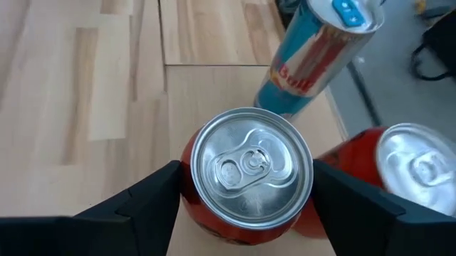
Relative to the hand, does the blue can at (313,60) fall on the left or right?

right

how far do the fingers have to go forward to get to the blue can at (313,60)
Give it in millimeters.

about 71 millimeters

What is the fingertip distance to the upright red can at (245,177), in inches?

about 0.6 inches

